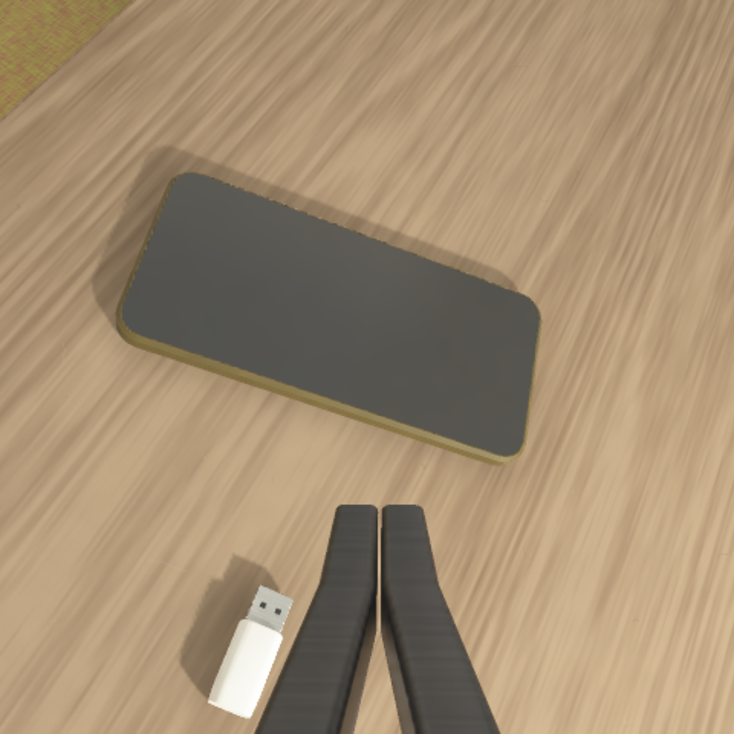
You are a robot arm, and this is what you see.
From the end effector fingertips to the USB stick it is 11 centimeters.
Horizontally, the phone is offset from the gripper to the left.
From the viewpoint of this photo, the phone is 32 centimeters away.
